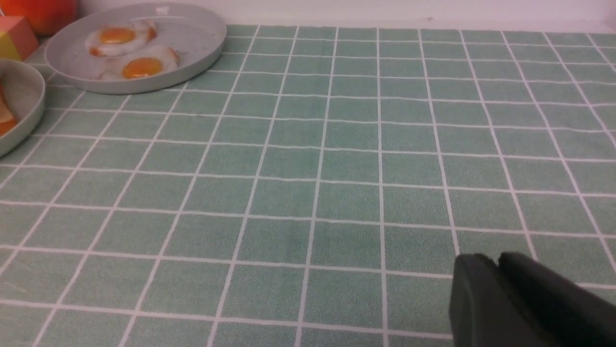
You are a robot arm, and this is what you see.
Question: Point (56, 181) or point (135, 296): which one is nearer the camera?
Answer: point (135, 296)

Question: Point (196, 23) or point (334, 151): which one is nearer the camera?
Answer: point (334, 151)

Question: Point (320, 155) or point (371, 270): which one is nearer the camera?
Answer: point (371, 270)

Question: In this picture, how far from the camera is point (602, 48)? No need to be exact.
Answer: approx. 49 centimeters

